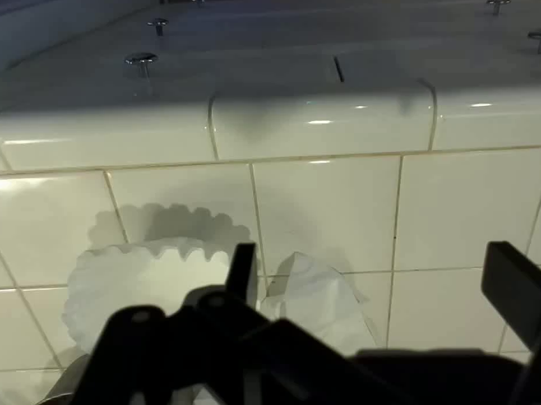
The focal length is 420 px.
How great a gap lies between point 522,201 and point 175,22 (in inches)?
22.95

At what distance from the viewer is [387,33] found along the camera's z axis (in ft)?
1.578

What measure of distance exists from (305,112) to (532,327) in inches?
8.12

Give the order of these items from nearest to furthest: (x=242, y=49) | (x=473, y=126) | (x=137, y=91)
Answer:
1. (x=473, y=126)
2. (x=137, y=91)
3. (x=242, y=49)

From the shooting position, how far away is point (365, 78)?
0.325m

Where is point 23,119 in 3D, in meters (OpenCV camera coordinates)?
(-0.178, -0.060, 0.317)

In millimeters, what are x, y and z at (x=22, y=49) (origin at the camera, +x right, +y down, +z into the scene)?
(-295, -184, 525)

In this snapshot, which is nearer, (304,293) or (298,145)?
(298,145)

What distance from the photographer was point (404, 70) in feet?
1.118

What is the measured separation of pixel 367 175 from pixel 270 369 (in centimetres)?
24.7

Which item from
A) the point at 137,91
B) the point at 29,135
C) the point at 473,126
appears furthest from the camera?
the point at 137,91

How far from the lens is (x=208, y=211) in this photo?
13.43 inches

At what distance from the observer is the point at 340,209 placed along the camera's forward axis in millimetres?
333

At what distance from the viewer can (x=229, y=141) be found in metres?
0.310

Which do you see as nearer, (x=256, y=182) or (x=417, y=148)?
(x=417, y=148)

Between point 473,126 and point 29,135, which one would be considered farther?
point 29,135

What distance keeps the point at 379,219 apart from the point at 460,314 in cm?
13.7

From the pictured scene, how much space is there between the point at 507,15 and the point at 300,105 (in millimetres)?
392

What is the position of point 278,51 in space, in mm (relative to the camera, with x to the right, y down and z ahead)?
(9, -157, 441)

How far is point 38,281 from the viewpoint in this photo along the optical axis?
389mm

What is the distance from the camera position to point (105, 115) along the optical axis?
31.0 cm

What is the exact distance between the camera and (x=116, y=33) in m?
0.642

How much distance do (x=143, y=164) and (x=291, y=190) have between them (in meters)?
0.114
